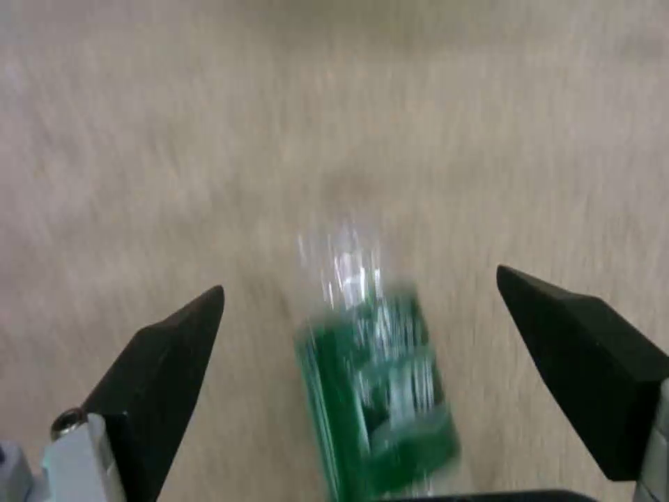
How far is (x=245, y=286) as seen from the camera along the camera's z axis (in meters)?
0.196

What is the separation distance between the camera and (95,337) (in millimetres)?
181

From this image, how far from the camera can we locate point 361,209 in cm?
21.9

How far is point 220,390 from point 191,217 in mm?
81

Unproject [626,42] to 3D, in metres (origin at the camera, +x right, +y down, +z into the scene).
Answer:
(0.258, -0.136, 0.299)

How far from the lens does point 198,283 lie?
0.195 metres

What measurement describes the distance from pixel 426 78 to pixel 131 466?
0.855ft

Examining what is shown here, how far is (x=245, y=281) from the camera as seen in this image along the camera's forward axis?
19.7 centimetres

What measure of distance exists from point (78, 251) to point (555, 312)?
232 mm

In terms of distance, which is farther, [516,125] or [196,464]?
[516,125]

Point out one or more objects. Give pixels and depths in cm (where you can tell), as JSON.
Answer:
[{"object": "clear green-labelled bottle", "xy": [376, 377]}, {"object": "carpet", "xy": [208, 139], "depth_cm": 23.1}]

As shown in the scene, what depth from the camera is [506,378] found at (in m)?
0.188

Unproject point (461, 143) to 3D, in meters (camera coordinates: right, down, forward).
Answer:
(0.092, -0.056, 0.244)

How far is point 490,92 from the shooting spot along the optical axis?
0.870ft

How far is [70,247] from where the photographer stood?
0.197 m

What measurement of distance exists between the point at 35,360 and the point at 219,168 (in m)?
0.123
